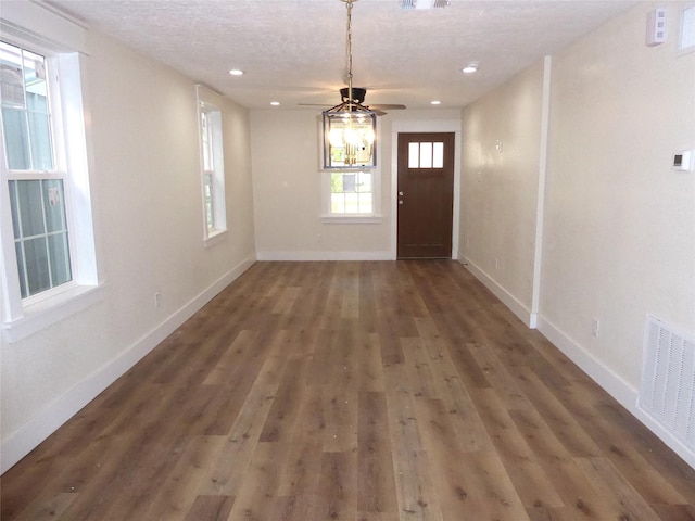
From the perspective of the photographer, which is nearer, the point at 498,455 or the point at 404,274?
the point at 498,455

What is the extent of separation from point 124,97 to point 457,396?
10.4 ft

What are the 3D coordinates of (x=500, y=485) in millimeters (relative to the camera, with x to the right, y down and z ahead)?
(696, 1027, 2260)

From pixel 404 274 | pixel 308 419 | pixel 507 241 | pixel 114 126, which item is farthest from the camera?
pixel 404 274

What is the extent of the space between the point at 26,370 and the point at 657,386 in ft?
10.9

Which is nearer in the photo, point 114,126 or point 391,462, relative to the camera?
point 391,462

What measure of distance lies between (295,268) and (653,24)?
5.52 metres

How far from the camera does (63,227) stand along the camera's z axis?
10.2 ft

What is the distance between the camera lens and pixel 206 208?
221 inches

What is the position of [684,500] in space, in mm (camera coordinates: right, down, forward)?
(1451, 1035, 2133)

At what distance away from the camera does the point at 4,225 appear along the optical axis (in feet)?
7.82

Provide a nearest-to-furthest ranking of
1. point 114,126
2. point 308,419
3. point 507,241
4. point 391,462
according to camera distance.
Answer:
point 391,462 → point 308,419 → point 114,126 → point 507,241

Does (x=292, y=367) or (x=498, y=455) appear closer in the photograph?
(x=498, y=455)

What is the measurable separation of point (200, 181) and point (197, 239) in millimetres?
634

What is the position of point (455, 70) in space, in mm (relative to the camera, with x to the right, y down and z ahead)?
(1014, -1789, 4652)

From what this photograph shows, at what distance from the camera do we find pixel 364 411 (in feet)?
9.82

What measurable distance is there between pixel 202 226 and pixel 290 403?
2858mm

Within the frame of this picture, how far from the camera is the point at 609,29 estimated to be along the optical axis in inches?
125

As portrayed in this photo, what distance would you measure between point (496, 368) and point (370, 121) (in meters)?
2.02

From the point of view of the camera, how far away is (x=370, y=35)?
11.3 feet

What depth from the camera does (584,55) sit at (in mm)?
3541

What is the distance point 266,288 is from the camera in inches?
245

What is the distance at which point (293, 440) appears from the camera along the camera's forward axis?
8.79ft
